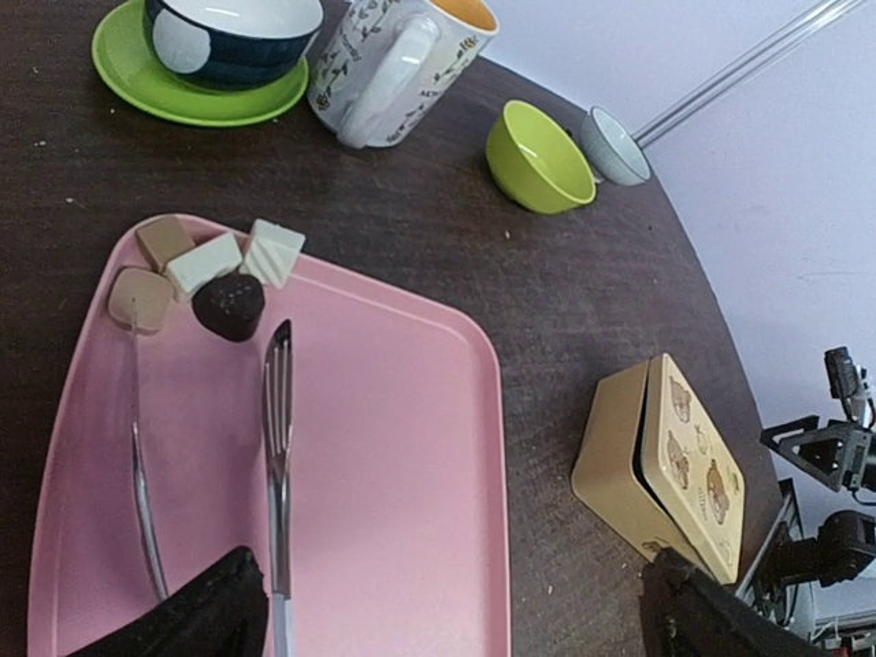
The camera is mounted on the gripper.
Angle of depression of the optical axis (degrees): 46
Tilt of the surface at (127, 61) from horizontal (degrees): 11
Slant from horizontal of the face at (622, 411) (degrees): 88
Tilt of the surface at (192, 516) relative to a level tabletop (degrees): 0
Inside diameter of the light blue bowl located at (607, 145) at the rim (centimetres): 10
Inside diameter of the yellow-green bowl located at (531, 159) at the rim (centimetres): 11
